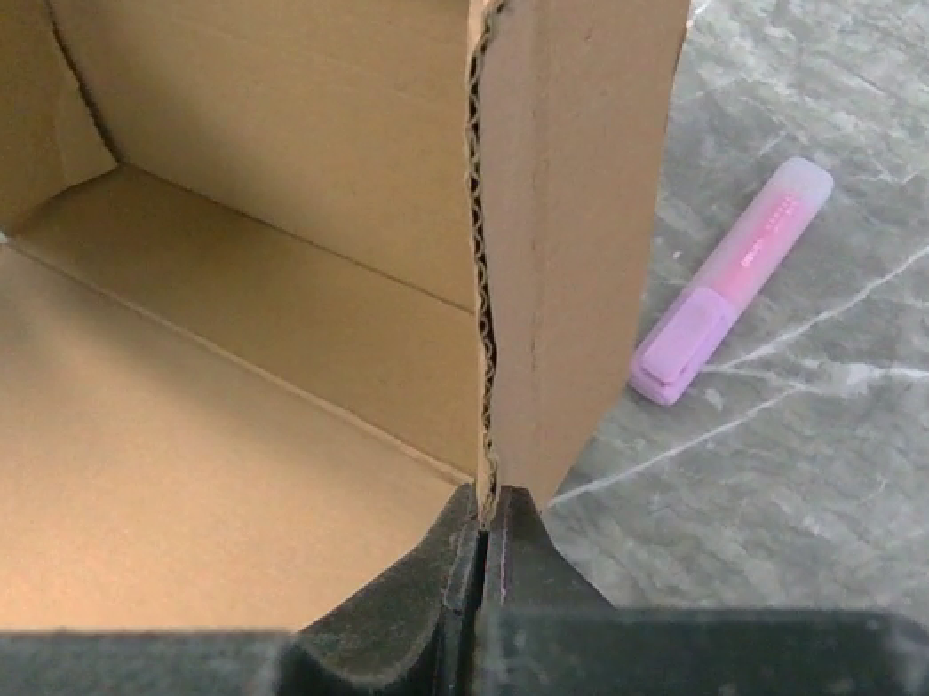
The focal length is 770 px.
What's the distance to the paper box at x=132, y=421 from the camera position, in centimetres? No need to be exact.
28 centimetres

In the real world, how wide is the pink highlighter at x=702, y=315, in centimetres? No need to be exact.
2 centimetres

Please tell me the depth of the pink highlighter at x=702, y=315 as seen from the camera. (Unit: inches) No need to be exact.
11 inches

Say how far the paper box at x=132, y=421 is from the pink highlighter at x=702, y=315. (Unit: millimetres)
216 millimetres

